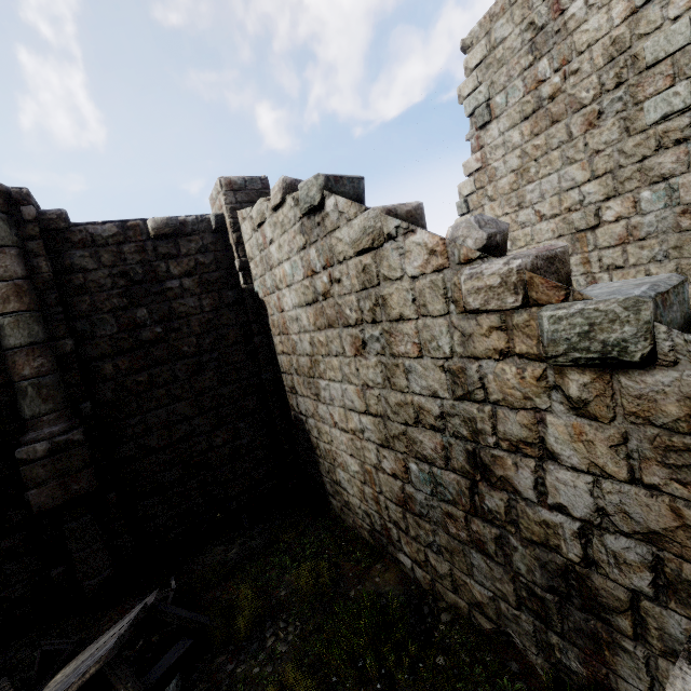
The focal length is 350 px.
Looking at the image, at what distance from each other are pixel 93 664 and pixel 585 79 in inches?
439

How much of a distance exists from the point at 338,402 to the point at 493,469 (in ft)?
10.2

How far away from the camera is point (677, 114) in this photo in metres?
5.06

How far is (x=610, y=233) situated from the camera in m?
6.23

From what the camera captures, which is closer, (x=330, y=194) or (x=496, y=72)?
(x=330, y=194)

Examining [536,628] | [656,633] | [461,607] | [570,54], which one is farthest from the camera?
[570,54]

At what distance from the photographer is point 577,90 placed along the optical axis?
6.14m

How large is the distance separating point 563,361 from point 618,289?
0.66 m

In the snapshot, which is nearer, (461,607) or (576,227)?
(461,607)

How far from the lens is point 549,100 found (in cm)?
661

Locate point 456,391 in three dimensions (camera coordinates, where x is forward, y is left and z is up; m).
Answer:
(3.81, -1.22, -0.51)

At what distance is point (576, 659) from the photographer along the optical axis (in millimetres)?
3348

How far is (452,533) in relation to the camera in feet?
14.5

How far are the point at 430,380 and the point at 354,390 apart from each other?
5.83 ft

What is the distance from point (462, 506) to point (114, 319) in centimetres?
780

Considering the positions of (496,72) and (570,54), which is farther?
(496,72)

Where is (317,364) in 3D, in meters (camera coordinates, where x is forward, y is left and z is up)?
(6.61, 0.53, -0.36)

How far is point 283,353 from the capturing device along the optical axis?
8.11 meters

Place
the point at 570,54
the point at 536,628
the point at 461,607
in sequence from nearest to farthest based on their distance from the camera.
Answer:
the point at 536,628 < the point at 461,607 < the point at 570,54

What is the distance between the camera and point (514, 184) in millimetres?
7695

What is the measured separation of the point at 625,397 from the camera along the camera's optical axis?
2479mm

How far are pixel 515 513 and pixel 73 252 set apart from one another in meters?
9.15

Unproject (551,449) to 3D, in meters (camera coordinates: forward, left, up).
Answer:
(3.04, -1.81, -0.92)
